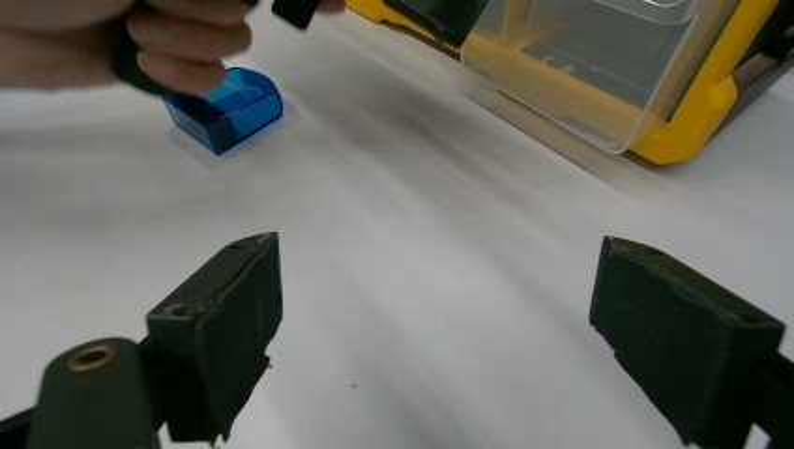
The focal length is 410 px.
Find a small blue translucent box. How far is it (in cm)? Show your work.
Position in the image: (221, 116)
Edges: (182, 130), (274, 84)
Size in the image = sqrt((274 - 182)^2 + (130 - 84)^2) = 103 px
Real size: about 6.4 cm
Depth = focal length * real size / size in the image = 410 * 6.4 / 103 = 25.5 cm
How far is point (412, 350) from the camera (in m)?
0.165
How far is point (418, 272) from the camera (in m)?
0.189
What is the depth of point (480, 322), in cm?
17.1
